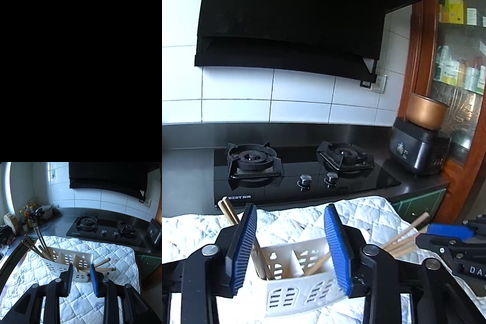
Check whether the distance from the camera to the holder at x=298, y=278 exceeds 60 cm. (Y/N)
N.
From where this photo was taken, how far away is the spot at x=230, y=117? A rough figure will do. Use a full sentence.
The spot at x=230, y=117 sits 91 cm from the camera.
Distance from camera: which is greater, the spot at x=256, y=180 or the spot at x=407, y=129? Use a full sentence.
Checking the spot at x=256, y=180 against the spot at x=407, y=129, the farther from the camera turns out to be the spot at x=407, y=129.
